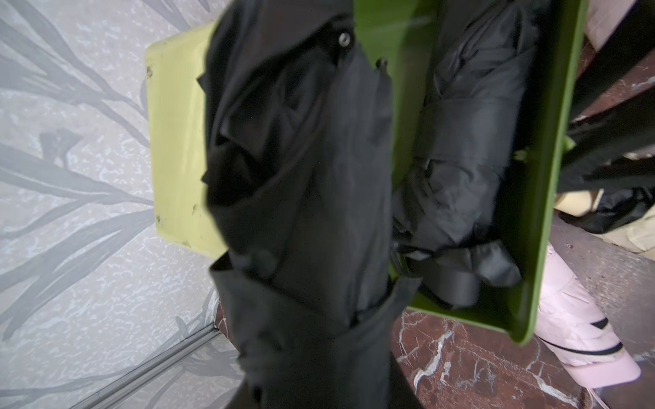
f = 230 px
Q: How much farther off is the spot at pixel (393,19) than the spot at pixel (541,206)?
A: Close to 55 millimetres.
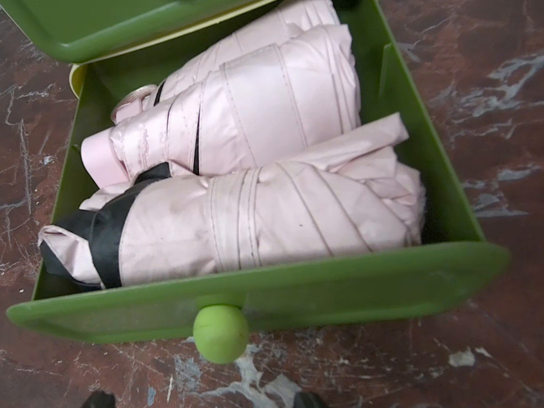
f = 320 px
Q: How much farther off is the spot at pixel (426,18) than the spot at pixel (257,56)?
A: Close to 93 millimetres.
